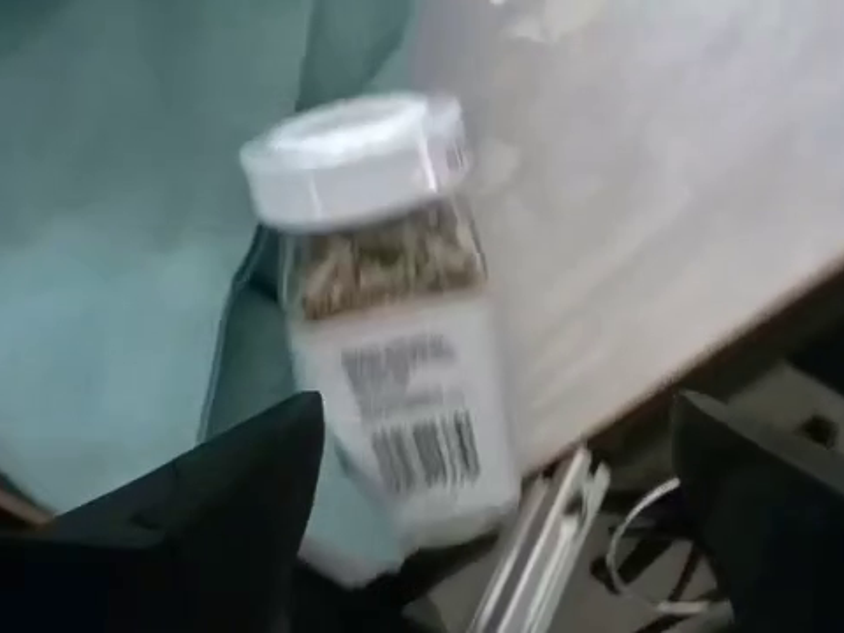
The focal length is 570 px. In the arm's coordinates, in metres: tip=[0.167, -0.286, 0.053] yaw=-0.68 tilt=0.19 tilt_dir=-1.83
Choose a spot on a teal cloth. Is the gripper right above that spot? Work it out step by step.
Teal cloth: pixel (80, 248)
Where the gripper would land: (468, 274)
Offset right in the picture ≈ -0.108 m
Offset up in the picture ≈ 0.012 m
Picture right, in the arm's axes = (cos(yaw), sin(yaw)) = (cos(-0.68), sin(-0.68)) = (0.778, -0.629)
Picture up, in the arm's axes = (-sin(yaw), cos(yaw)) = (0.629, 0.778)
Move = offset right * picture right + offset up * picture up = -0.108 * (0.778, -0.629) + 0.012 * (0.629, 0.778) = (-0.076, 0.077) m
Goal = tip + move = (0.167, -0.286) + (-0.076, 0.077) = (0.091, -0.209) m
Distance to move = sqrt((-0.076)^2 + 0.077^2) = 0.108 m
Lined up (within 0.02 m)? 0.108 >= 0.02, so no
